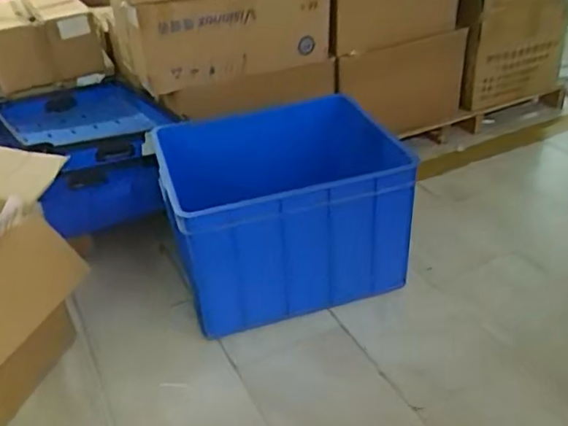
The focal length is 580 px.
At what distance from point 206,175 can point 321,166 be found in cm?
34.0

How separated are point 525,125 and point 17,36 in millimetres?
2148

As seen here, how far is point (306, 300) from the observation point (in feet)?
4.970

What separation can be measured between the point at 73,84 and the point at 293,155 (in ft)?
3.462

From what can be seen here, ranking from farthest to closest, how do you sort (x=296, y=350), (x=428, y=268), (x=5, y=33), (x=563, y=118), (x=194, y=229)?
1. (x=563, y=118)
2. (x=5, y=33)
3. (x=428, y=268)
4. (x=296, y=350)
5. (x=194, y=229)

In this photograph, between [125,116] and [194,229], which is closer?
[194,229]

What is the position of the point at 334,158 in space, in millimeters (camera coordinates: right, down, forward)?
(145, -157, 1683)

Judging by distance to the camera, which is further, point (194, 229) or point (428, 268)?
point (428, 268)

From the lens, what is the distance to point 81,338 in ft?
5.105

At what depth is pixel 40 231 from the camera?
132.4 cm

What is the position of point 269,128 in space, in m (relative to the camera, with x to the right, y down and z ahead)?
(-0.044, -0.252, 1.721)

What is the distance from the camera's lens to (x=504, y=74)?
7.658ft

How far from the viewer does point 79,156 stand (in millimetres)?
1635

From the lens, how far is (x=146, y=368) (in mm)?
1521

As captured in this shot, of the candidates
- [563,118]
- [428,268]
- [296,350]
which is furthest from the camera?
[563,118]

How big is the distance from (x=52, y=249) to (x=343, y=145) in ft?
2.701

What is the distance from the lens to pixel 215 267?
1.412 metres

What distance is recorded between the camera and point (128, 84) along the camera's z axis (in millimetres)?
2223

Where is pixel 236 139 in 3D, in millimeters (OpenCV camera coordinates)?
(-142, -217, 1723)

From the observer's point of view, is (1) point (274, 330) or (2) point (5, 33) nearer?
(1) point (274, 330)

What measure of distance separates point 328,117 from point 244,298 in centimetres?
59.2

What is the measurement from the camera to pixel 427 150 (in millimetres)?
2452

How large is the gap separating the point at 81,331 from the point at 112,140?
550mm
